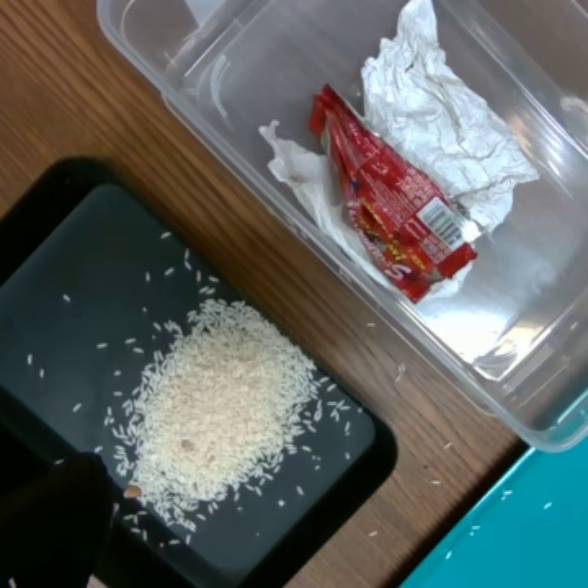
Along the approach direction, how far is the red wrapper located at (405,219) past the fingertips? Use cm. Just the number.
Answer:
23.2
how much distance between gripper fingers and the black tray located at (46,294)
Use cm. Just the number.
Answer:
32.1
Sideways adjustment for the red wrapper located at (405,219)? Use cm. Just the number. Positive means left.
Answer:
-2.4
